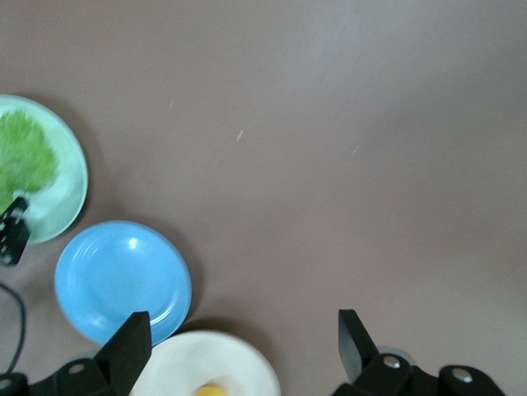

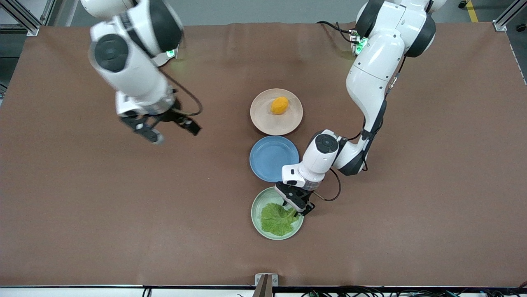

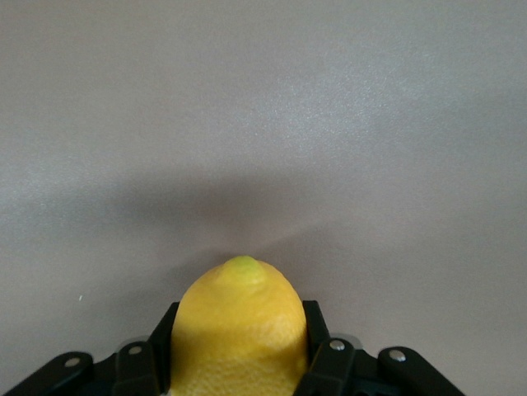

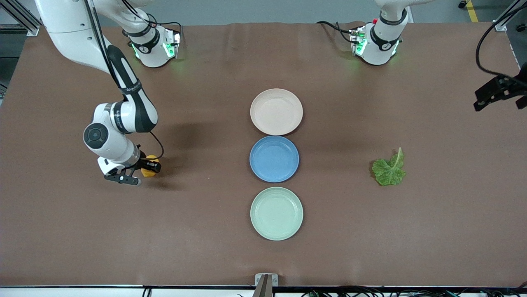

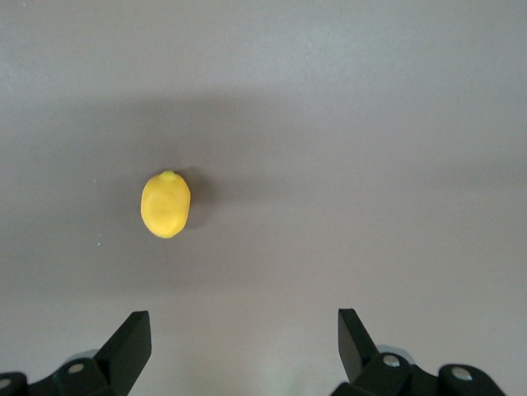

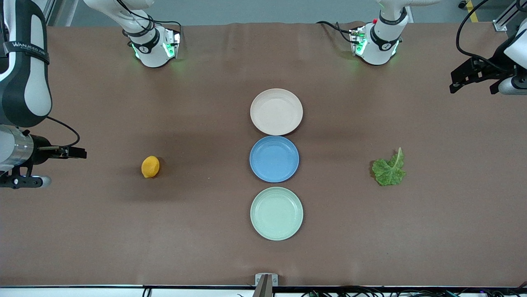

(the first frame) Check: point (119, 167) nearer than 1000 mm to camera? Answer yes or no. yes
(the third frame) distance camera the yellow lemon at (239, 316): 121 mm
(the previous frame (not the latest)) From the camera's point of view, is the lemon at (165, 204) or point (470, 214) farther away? point (470, 214)
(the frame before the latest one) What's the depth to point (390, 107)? 413 mm
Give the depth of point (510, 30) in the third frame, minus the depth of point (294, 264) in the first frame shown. -309 mm
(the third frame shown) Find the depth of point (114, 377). 105 mm
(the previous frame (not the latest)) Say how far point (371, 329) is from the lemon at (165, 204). 396 mm
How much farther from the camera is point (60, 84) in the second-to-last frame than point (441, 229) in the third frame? 218 mm
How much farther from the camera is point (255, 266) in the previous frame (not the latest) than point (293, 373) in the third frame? 375 mm
